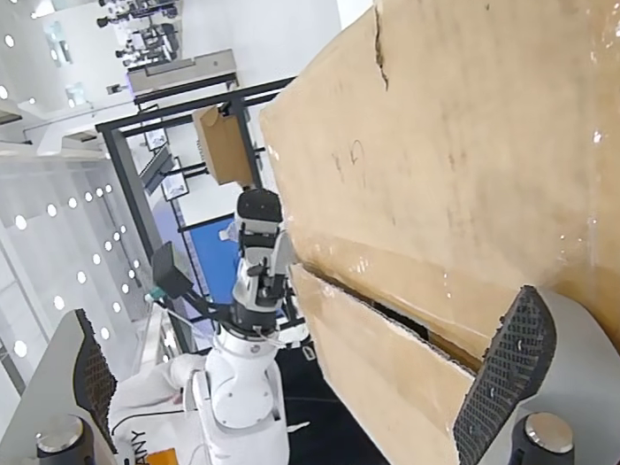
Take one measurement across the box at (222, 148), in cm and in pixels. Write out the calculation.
Actual size ≈ 22.1 cm
Edges: (211, 106), (231, 180)
Apparent size = √((231 − 211)² + (180 − 106)²) = 77 px
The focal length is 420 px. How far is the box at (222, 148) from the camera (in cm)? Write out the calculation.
Distance from the camera = focal length × actual size ÷ apparent size = 420 × 22.1 ÷ 77 = 120.5 cm
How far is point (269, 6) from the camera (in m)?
2.765
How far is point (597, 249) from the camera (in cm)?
8.3
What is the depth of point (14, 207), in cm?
546.9
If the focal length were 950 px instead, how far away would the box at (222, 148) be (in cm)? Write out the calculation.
Distance from the camera = focal length × actual size ÷ apparent size = 950 × 22.1 ÷ 77 = 272.7 cm
